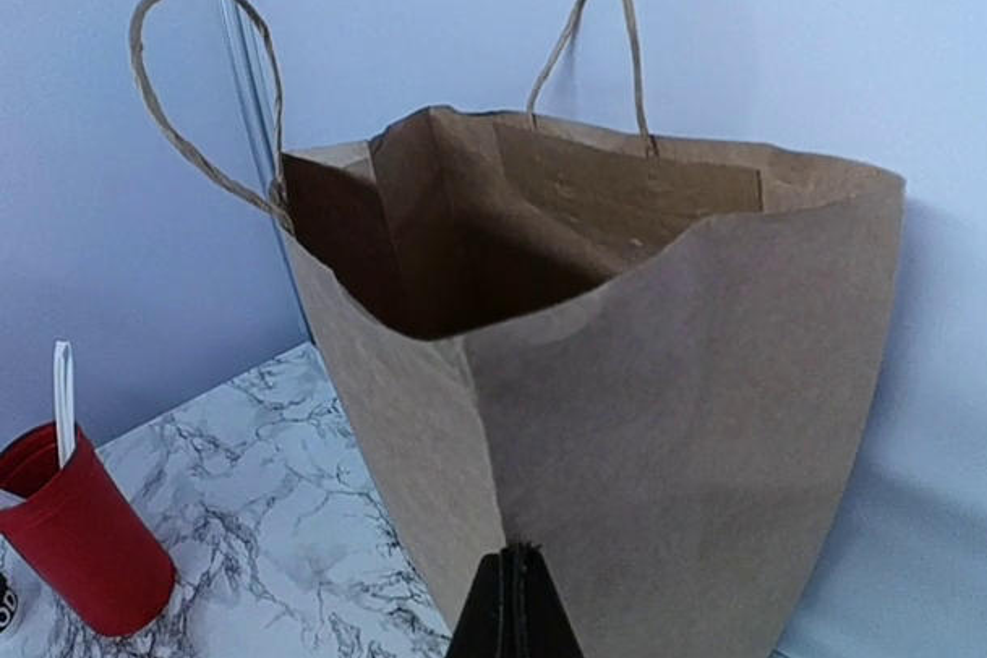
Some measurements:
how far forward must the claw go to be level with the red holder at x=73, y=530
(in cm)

12.6 cm.

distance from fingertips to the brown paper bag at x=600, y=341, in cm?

4.6 cm.

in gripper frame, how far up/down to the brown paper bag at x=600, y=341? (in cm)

Up: 3.9 cm.

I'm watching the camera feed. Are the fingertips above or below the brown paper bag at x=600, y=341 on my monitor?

Below.

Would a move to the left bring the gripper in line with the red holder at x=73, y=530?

Yes.

